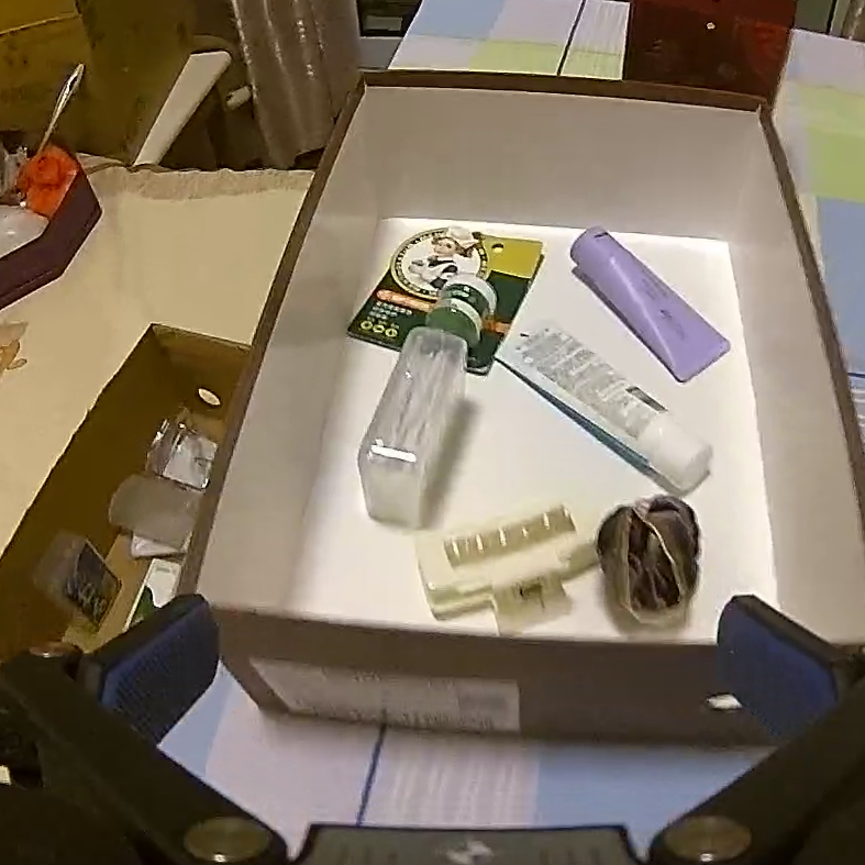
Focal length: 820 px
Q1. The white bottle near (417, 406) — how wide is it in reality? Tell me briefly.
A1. A gripper closing on the white bottle near (417, 406) needs an opening of about 0.036 metres.

